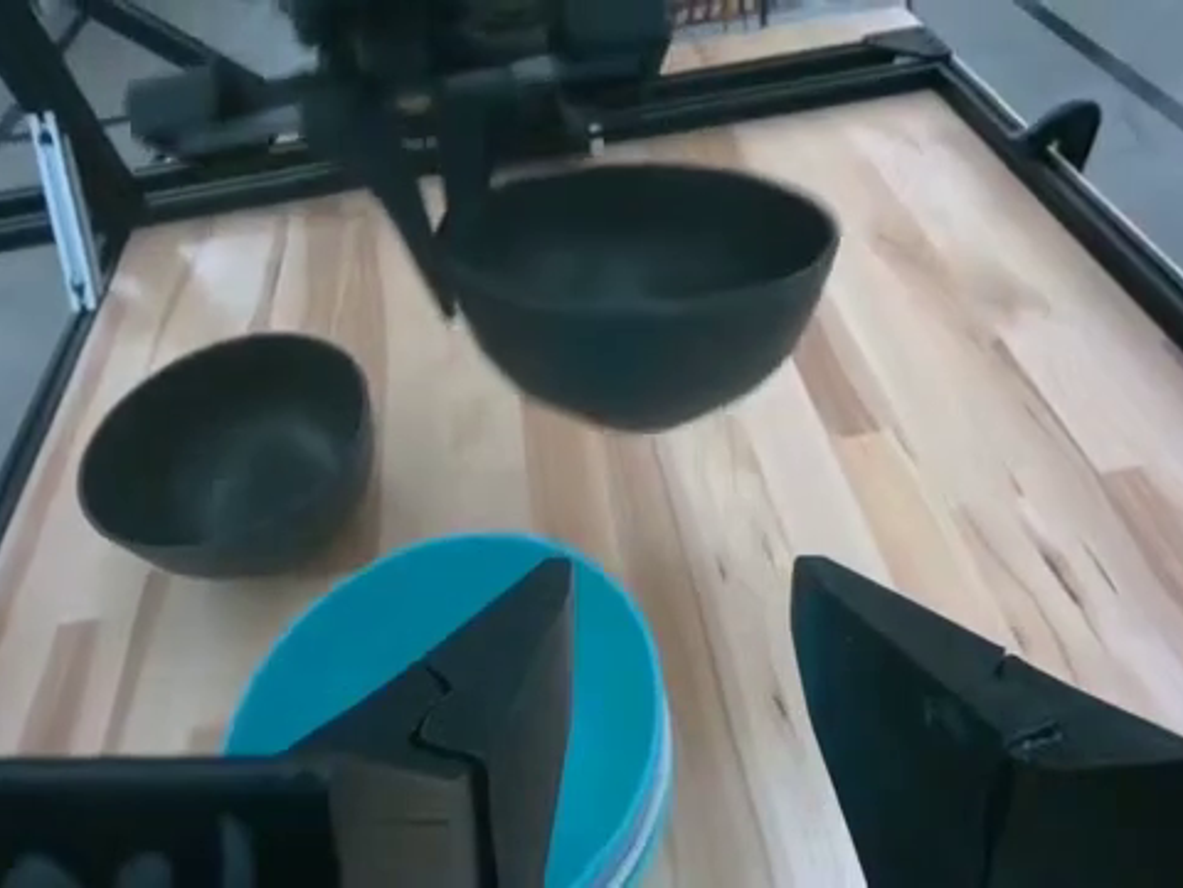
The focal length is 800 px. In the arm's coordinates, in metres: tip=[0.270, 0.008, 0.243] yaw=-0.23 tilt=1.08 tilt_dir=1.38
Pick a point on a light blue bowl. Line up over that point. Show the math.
Light blue bowl: pixel (375, 625)
Where the gripper would land: below the picture
Gap right in the picture ≈ -0.117 m
Gap up in the picture ≈ 0.099 m
Picture right, in the arm's axes = (cos(yaw), sin(yaw)) = (cos(-0.23), sin(-0.23)) = (0.974, -0.228)
Picture up, in the arm's axes = (-sin(yaw), cos(yaw)) = (0.228, 0.974)
Move = gap right · picture right + gap up · picture up = -0.117 · (0.974, -0.228) + 0.099 · (0.228, 0.974) = (-0.091, 0.123) m
Goal = tip + move = (0.270, 0.008) + (-0.091, 0.123) = (0.179, 0.131) m
Distance to move = √((-0.091)² + 0.123²) = 0.153 m
Lined up to begin with (within 0.02 m)? 0.153 ≥ 0.02, so no
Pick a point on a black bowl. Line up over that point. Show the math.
Black bowl: pixel (227, 457)
Where the gripper would land: below the picture
Gap right in the picture ≈ -0.249 m
Gap up in the picture ≈ 0.243 m
Picture right, in the arm's axes = (cos(yaw), sin(yaw)) = (cos(-0.23), sin(-0.23)) = (0.974, -0.228)
Picture up, in the arm's axes = (-sin(yaw), cos(yaw)) = (0.228, 0.974)
Move = gap right · picture right + gap up · picture up = -0.249 · (0.974, -0.228) + 0.243 · (0.228, 0.974) = (-0.187, 0.293) m
Goal = tip + move = (0.270, 0.008) + (-0.187, 0.293) = (0.083, 0.301) m
Distance to move = √((-0.187)² + 0.293²) = 0.348 m
Lined up to begin with (within 0.02 m)? 0.348 ≥ 0.02, so no
